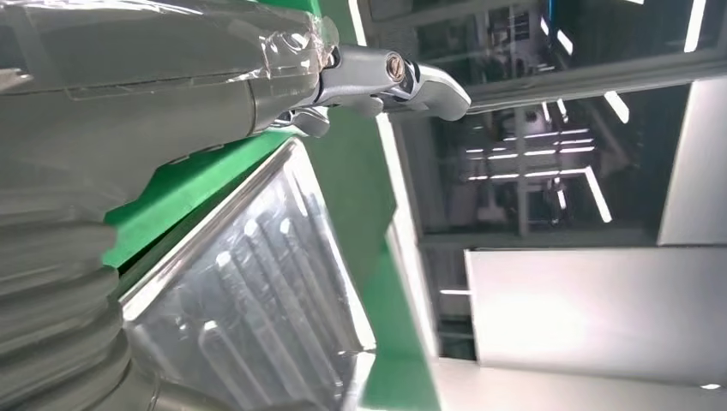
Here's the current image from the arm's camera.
Q: please estimate depth for the surface at (125,238)
A: Approx. 16.4 cm
